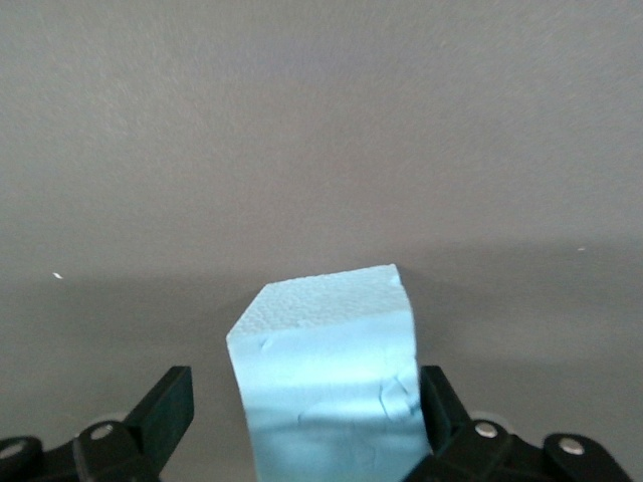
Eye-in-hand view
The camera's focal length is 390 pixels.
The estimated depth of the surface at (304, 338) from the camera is 0.119 metres.
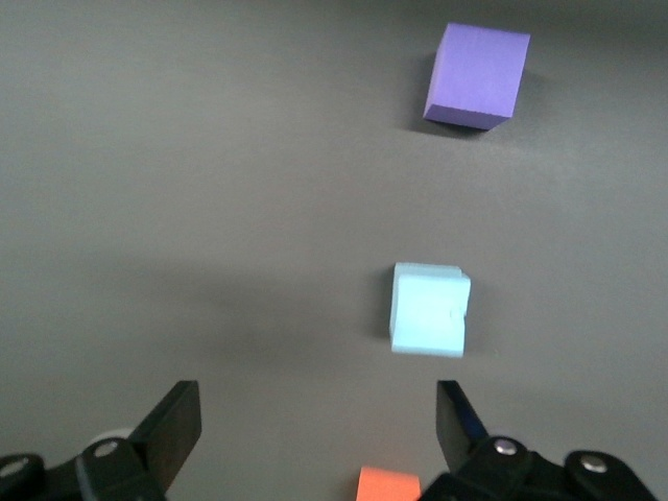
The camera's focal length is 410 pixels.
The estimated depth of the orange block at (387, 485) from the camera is 0.395 metres.
